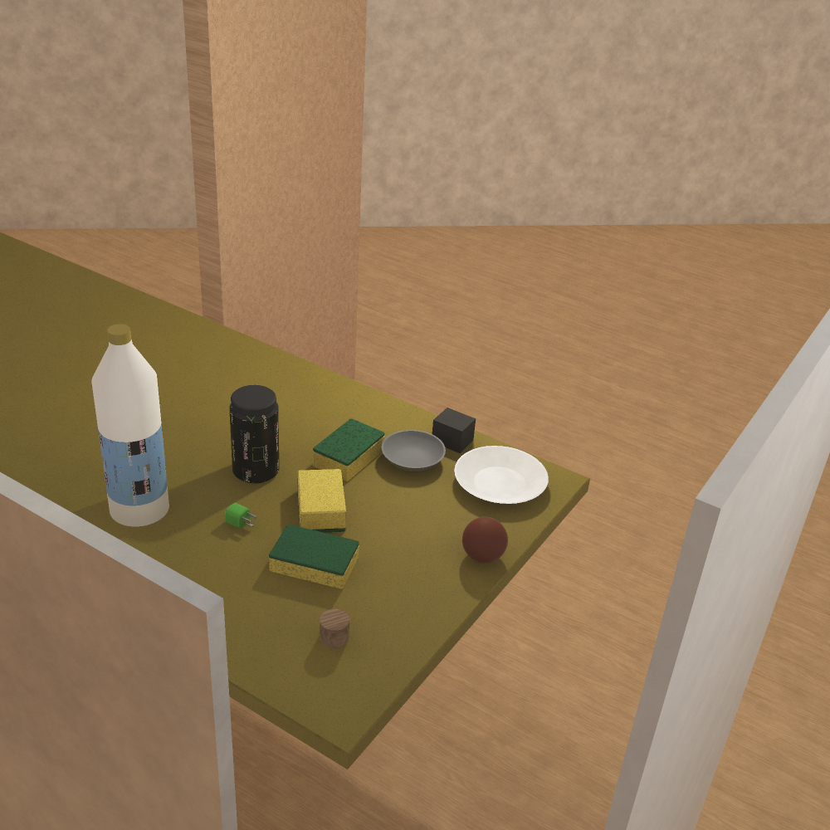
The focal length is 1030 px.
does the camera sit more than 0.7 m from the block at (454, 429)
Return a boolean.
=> True
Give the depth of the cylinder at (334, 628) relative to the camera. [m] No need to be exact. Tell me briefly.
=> The depth of the cylinder at (334, 628) is 1.3 m.
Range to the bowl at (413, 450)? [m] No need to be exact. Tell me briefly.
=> The bowl at (413, 450) is at a depth of 1.7 m.
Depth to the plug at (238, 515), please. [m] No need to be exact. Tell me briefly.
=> The plug at (238, 515) sits 1.5 m from the camera.
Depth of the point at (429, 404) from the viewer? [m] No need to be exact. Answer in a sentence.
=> Along the camera's viewing axis, the point at (429, 404) is 3.2 m out.
